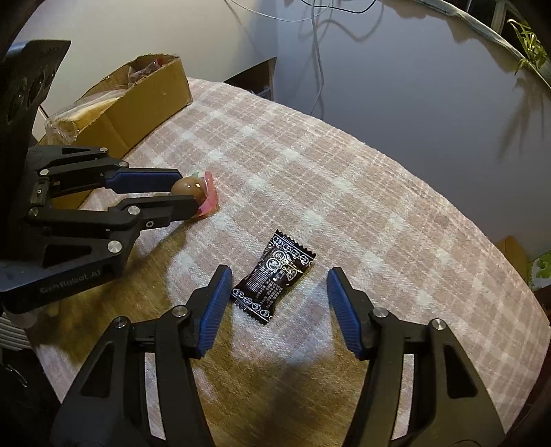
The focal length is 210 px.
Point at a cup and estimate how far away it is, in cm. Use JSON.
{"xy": [186, 187], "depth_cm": 13.7}
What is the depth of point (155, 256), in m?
0.132
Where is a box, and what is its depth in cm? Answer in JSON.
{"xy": [145, 99], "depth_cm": 16.0}
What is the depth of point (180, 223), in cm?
14.3
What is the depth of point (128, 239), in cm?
8.3
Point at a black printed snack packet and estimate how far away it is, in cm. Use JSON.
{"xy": [274, 279], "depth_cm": 11.5}
